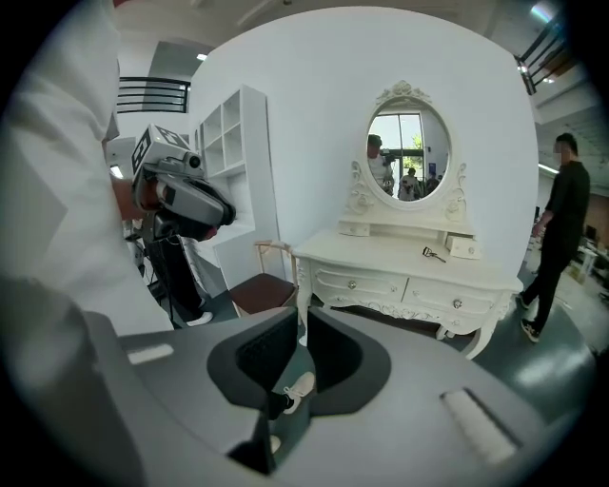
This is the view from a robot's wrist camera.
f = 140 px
Quick one: depth of the point at 249,197? -> Around 100.7 centimetres
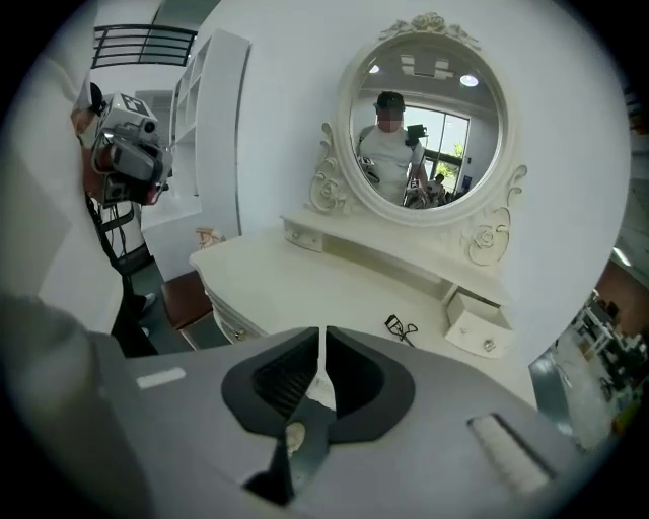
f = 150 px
Quick one: depth of the point at 402,164? -> Around 40.4 centimetres
